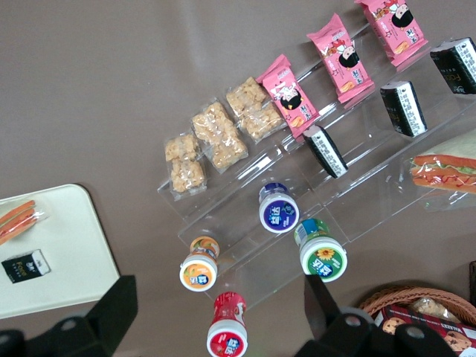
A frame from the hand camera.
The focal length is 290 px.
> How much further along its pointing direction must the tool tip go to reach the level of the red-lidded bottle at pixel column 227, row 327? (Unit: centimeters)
20.1 centimeters ahead.
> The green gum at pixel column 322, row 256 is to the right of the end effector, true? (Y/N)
Y
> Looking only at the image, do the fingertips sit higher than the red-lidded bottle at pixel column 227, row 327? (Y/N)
Y.
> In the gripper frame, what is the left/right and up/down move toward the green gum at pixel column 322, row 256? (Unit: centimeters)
Move 10.6 centimeters right and 6.4 centimeters down.
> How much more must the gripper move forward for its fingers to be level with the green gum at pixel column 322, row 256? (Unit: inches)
Approx. 7.2 inches.
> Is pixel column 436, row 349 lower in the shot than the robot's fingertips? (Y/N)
Y.
